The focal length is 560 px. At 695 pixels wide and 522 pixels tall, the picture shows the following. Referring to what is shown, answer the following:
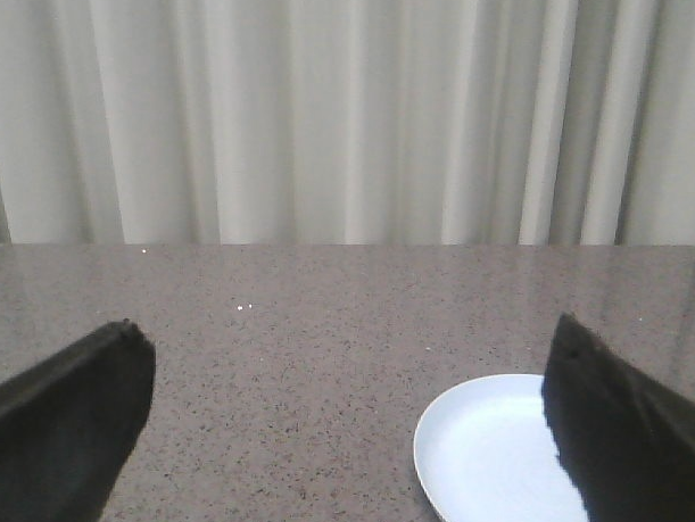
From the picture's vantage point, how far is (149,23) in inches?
26.57

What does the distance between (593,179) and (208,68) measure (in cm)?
51.5

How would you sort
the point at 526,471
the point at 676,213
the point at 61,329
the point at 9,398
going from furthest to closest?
the point at 676,213 > the point at 61,329 > the point at 526,471 > the point at 9,398

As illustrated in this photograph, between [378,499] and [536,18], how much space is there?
566 millimetres

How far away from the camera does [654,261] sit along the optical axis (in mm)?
701

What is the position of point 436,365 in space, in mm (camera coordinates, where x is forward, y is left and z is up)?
(502, -79, -93)

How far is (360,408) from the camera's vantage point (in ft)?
1.478

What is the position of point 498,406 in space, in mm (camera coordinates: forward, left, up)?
(441, -118, -113)

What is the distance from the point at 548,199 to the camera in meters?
0.738

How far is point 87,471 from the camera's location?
81mm

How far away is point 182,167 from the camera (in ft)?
2.489

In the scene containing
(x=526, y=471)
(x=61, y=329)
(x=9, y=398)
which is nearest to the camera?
(x=9, y=398)

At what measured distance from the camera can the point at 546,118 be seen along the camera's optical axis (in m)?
0.691

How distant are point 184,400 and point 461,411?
221mm

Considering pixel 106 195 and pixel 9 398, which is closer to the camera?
pixel 9 398

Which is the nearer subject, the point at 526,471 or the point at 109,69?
the point at 526,471

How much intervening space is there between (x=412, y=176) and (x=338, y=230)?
0.410 feet

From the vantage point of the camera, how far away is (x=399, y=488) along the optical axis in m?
0.377

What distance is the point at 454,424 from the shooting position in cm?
42.2

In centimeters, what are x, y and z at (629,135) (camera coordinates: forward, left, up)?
(71.0, -36.0, 16.0)

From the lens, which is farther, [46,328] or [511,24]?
[511,24]

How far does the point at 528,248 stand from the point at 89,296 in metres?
0.547

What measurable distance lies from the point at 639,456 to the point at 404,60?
26.34 inches
